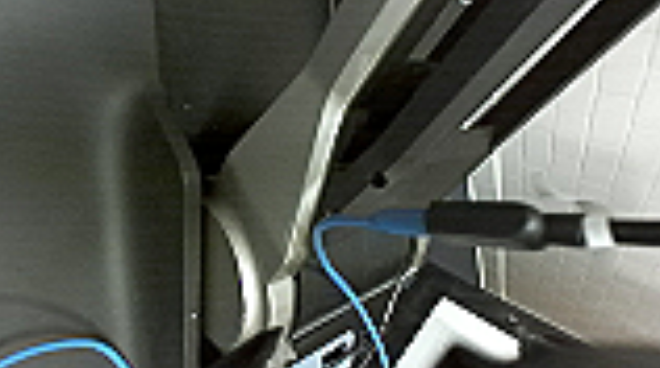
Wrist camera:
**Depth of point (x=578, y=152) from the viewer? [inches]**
Looks like 38.7 inches.

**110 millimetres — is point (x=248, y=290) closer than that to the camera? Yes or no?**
No

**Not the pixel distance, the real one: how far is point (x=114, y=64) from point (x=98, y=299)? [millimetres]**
About 143 millimetres.

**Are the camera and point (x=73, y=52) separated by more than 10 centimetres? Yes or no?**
Yes

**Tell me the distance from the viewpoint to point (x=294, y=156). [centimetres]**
19.7 centimetres, roughly.

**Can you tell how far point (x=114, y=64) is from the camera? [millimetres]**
Depth: 218 millimetres.

